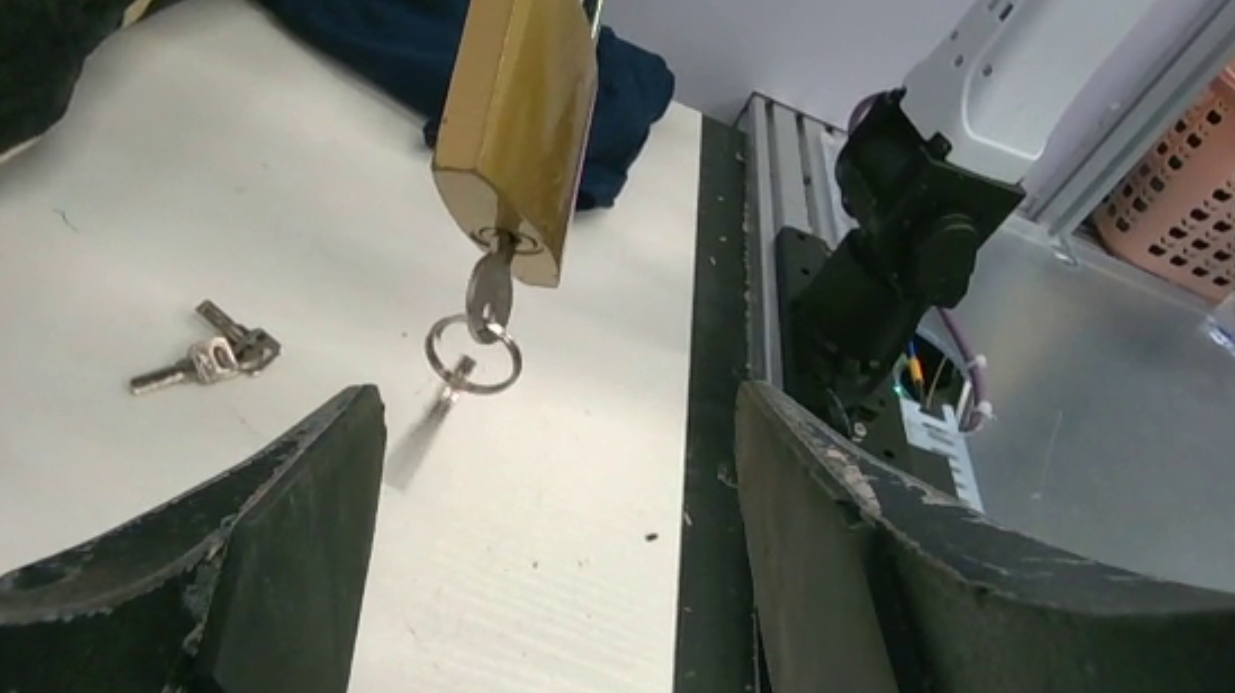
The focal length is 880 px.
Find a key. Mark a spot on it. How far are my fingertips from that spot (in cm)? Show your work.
Where the fingertips would meet: pixel (557, 400), depth ≈ 14.9 cm
Key: pixel (210, 361), depth ≈ 36.0 cm
Ahead = object depth - fingertip depth = 36.0 - 14.9 = 21.1 cm
Right of the fingertips ≈ -14.7 cm
Down from the fingertips ≈ 1.2 cm
Straight-line distance = sqrt(ahead^2 + right^2 + down^2) = sqrt(21.1^2 + (-14.7)^2 + 1.2^2) = 25.7 cm
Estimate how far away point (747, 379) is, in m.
0.50
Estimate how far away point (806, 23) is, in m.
0.73
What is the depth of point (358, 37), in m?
0.57
